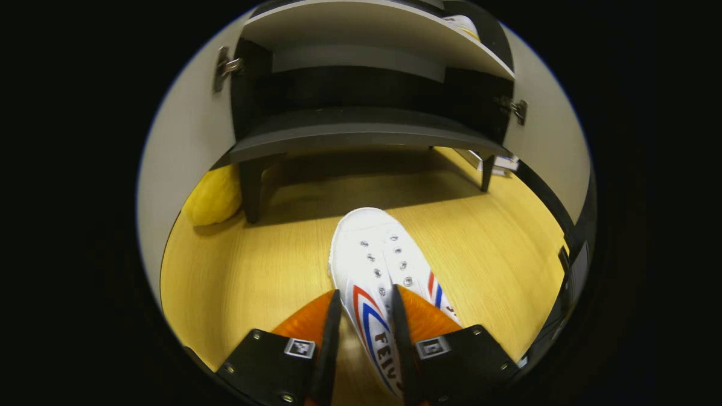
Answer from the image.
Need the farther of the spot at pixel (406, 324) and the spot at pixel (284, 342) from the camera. the spot at pixel (406, 324)
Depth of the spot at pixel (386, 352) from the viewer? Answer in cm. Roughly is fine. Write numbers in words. ten centimetres
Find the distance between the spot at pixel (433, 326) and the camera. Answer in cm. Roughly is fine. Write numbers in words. eight centimetres
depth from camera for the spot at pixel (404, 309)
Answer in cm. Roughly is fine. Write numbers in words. eleven centimetres
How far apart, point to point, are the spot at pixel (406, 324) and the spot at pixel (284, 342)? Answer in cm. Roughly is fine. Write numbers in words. seven centimetres
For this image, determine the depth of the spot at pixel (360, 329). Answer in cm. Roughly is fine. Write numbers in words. twelve centimetres
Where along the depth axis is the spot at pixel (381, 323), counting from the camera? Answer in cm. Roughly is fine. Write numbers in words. twelve centimetres
